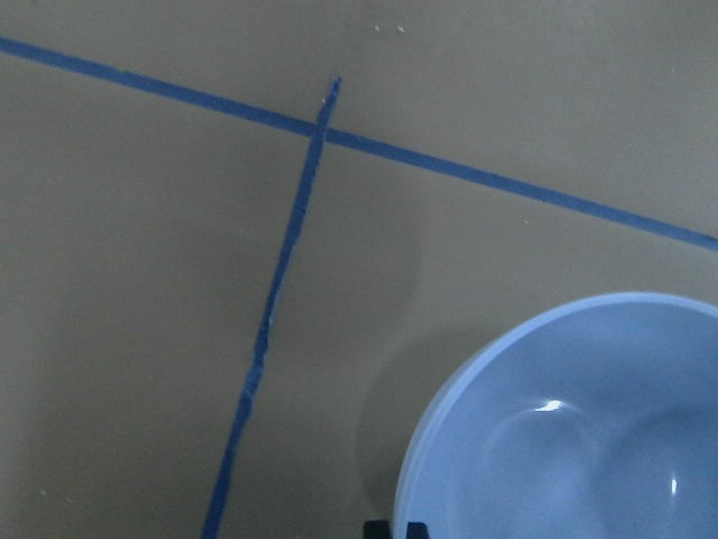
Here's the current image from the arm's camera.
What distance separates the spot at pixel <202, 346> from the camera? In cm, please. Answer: 33.9 centimeters.
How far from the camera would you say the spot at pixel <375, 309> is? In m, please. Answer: 0.354 meters.
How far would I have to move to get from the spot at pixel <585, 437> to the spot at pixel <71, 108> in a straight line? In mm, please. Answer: 345 millimeters.
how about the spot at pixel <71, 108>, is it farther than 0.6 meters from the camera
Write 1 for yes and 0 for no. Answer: 0
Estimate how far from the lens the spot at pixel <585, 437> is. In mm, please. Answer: 213 millimeters.
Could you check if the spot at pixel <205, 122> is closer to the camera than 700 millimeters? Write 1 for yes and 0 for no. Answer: 1
